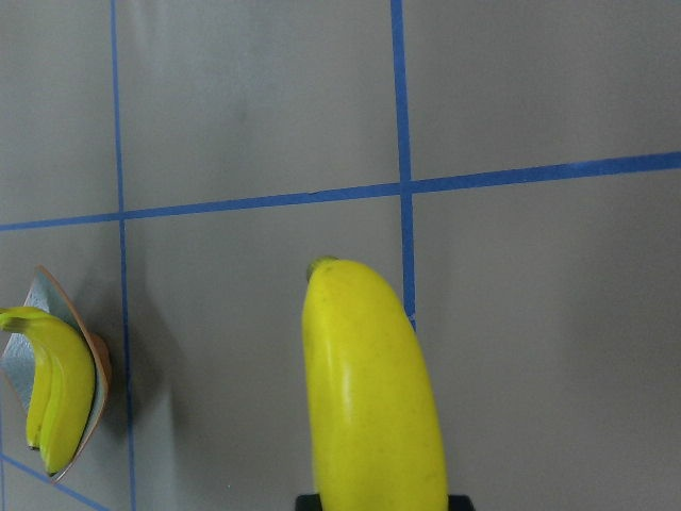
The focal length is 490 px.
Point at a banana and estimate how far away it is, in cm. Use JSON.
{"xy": [375, 426], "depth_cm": 13.6}
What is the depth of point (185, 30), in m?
0.54
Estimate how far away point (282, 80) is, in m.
0.46
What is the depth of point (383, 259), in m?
0.41
